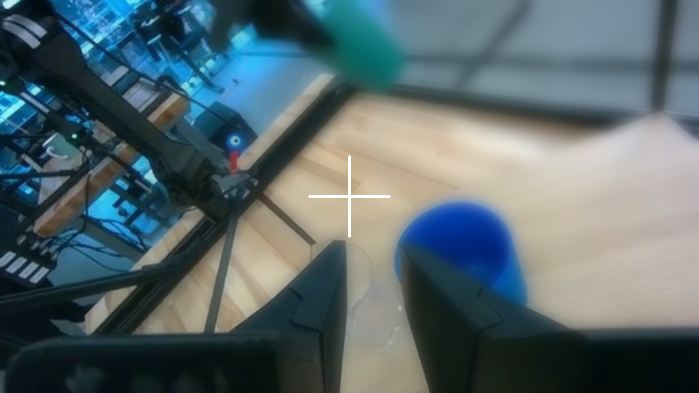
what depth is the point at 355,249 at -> Approx. 42.7 centimeters.
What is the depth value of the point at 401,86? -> Approx. 66.0 centimeters.
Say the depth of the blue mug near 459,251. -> Approx. 30.8 centimeters.
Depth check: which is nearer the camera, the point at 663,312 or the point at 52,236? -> The point at 663,312.
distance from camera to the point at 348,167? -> Approx. 60.8 centimeters.
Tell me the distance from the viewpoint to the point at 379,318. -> Approx. 35.8 centimeters.
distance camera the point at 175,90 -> Approx. 158.4 centimeters.
